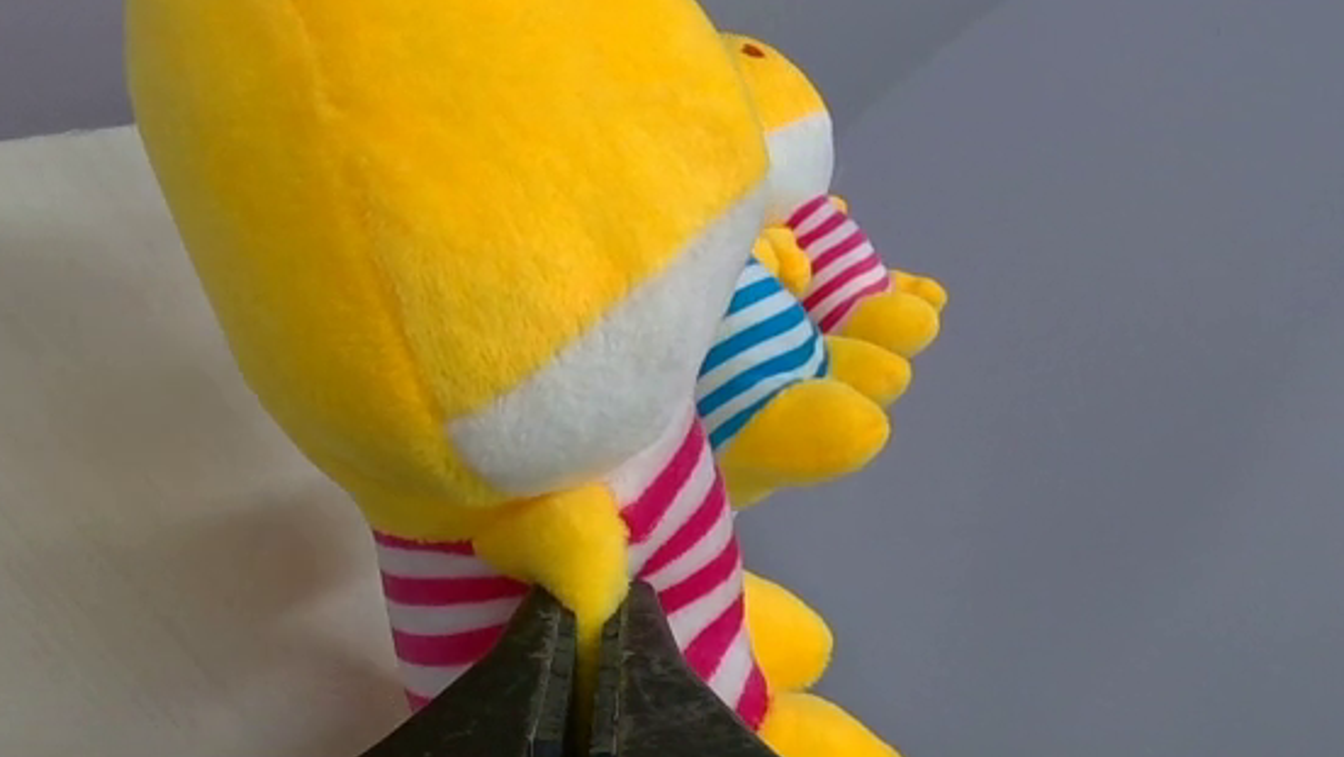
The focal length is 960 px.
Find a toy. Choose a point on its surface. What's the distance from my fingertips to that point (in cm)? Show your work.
Where the fingertips would meet: at (597, 589), depth ≈ 14.9 cm
Toy: at (402, 130), depth ≈ 10.1 cm
Forward = object depth − fingertip depth = 10.1 − 14.9 = -4.8 cm
Right of the fingertips ≈ -1.9 cm
Down from the fingertips ≈ -5.4 cm
Total distance = √(forward² + right² + down²) = √((-4.8)² + (-1.9)² + (-5.4)²) = 7.5 cm
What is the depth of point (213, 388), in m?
0.217
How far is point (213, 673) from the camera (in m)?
0.187
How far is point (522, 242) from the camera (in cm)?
10.5
